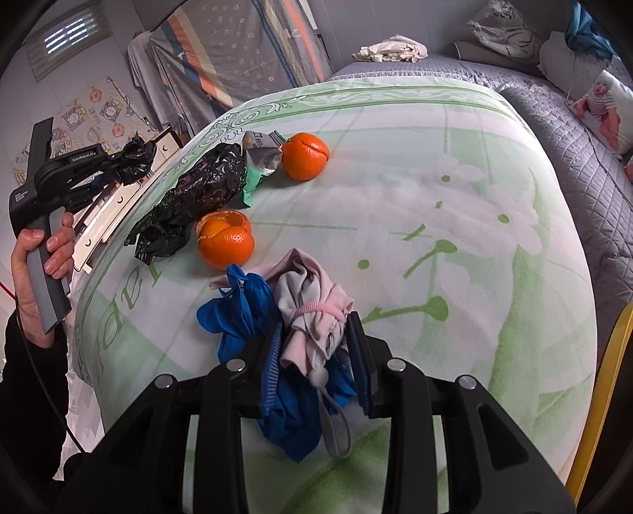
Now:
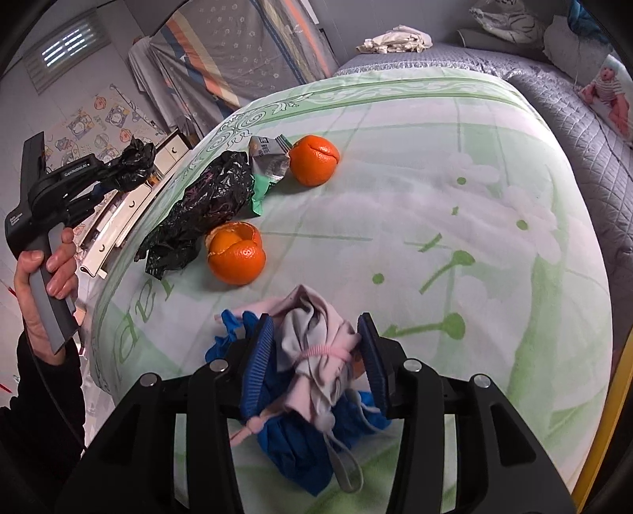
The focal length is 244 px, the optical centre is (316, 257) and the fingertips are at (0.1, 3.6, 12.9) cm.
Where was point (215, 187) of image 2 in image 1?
[210, 172]
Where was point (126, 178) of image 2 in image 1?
[127, 171]
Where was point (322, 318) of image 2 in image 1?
[315, 278]
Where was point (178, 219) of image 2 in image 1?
[173, 200]
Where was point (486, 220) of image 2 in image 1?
[470, 214]
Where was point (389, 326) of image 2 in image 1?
[373, 308]
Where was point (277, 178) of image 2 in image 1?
[269, 171]
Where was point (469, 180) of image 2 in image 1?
[454, 178]
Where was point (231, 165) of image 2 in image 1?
[226, 154]
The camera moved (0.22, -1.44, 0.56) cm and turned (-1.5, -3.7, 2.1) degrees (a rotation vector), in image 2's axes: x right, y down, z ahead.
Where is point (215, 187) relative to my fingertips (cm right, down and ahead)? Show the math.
Same point in image 1: (210, 172)
Lens distortion: too large to triangulate
Depth ~ 17.1 cm
Right of the camera ~ -7.8 cm
Down from the camera ~ -5.4 cm
Offset = (right, down, depth) - fingertips = (-7.8, -5.4, 17.1) - (0.1, 3.6, 12.9) = (-7.9, -9.0, 4.2) cm
Would closing now pinch that exact spot? no
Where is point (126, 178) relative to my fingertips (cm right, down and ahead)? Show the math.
Same point in image 1: (127, 171)
Lens distortion: too large to triangulate
Depth ~ 20.9 cm
Right of the camera ~ -22.3 cm
Down from the camera ~ -9.2 cm
Offset = (right, down, depth) - fingertips = (-22.3, -9.2, 20.9) - (0.1, 3.6, 12.9) = (-22.4, -12.8, 8.0) cm
Would closing now pinch that exact spot? no
